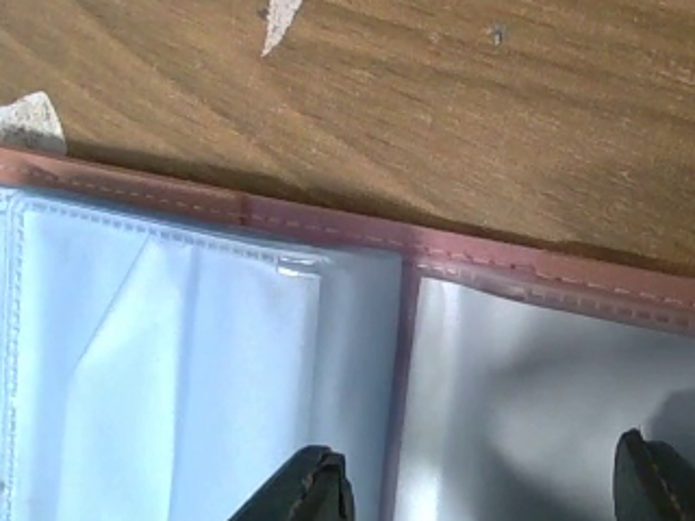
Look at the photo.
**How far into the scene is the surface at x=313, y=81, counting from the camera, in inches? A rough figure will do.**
5 in

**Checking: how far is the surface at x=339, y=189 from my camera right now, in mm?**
116 mm

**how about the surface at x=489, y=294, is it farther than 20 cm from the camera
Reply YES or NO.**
NO

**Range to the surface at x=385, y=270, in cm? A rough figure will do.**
11 cm

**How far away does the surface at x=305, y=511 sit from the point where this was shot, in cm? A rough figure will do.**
8 cm

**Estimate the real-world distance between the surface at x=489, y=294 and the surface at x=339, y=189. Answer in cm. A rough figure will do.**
3 cm

